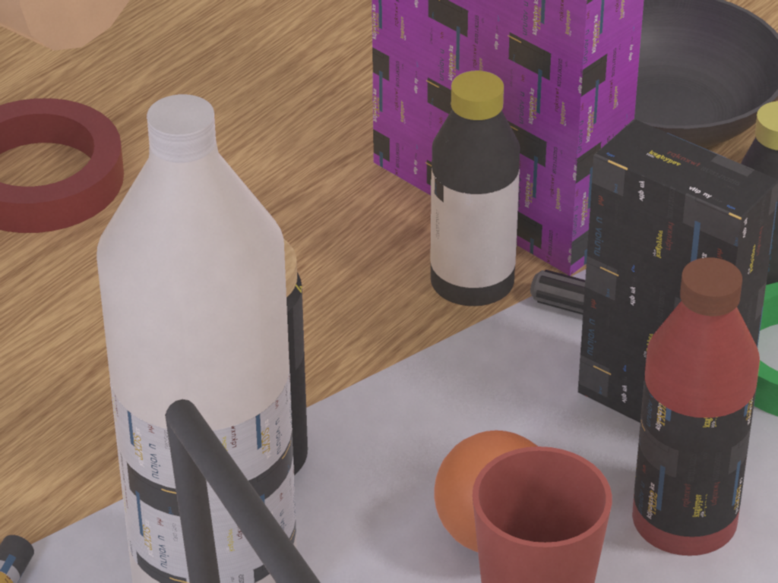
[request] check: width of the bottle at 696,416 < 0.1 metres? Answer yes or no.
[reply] yes
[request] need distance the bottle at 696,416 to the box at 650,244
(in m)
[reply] 0.1 metres or so.
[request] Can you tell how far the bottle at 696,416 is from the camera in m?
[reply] 1.2 metres, roughly.
